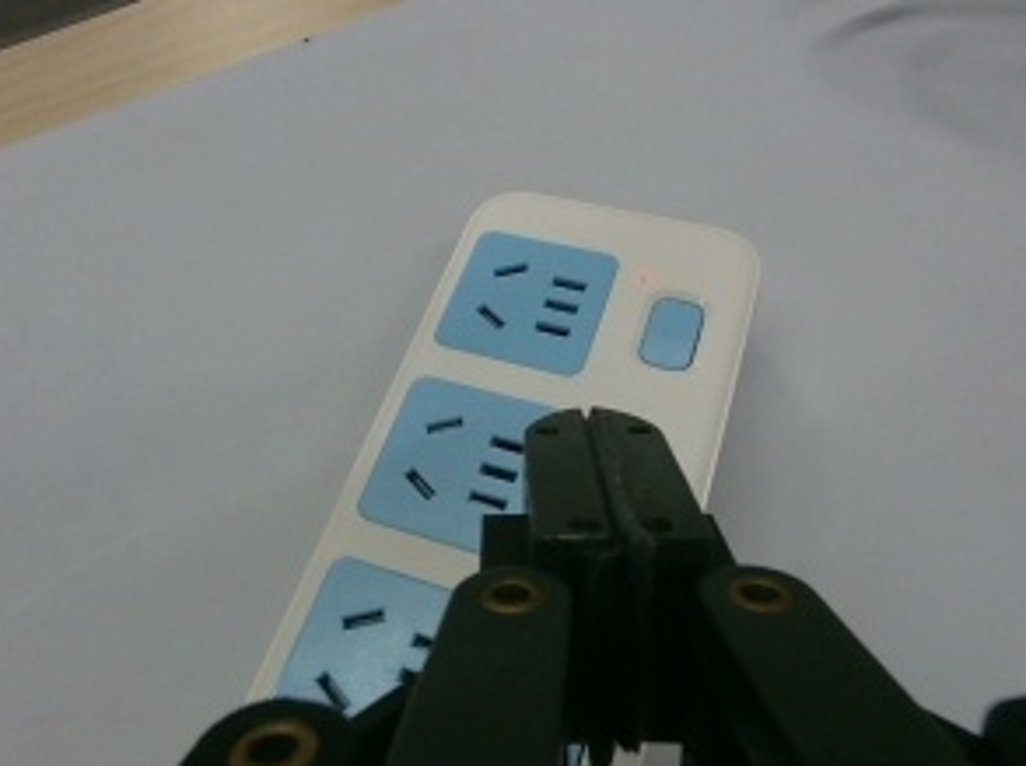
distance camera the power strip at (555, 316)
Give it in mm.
approximately 169 millimetres
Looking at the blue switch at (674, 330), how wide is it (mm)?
approximately 12 millimetres
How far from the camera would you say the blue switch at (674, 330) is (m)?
approximately 0.164 metres
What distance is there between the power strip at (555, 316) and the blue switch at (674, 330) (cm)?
approximately 2.6 centimetres
